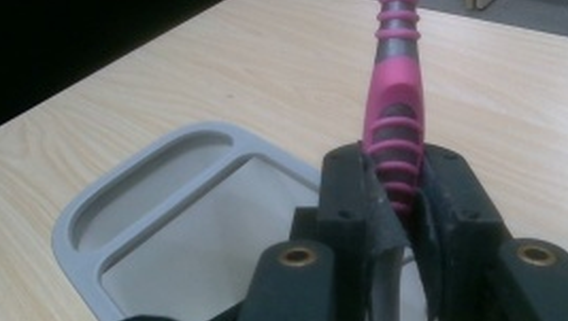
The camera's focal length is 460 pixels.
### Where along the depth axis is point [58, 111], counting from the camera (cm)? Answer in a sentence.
Point [58, 111] is at a depth of 47.6 centimetres.

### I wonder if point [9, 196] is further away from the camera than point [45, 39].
no

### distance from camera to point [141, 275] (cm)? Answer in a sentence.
The distance from the camera to point [141, 275] is 16.5 centimetres.

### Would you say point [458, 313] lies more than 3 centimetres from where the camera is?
yes

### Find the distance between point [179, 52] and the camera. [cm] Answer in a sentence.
In camera coordinates, point [179, 52] has a depth of 50.7 centimetres.

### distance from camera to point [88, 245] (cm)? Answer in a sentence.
From where the picture was taken, point [88, 245] is about 16.7 centimetres away.

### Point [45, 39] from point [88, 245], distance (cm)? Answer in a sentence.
Measured in 3D, the distance from point [45, 39] to point [88, 245] is 55.4 centimetres.

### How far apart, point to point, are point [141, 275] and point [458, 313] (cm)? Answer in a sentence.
The distance of point [141, 275] from point [458, 313] is about 11.9 centimetres.

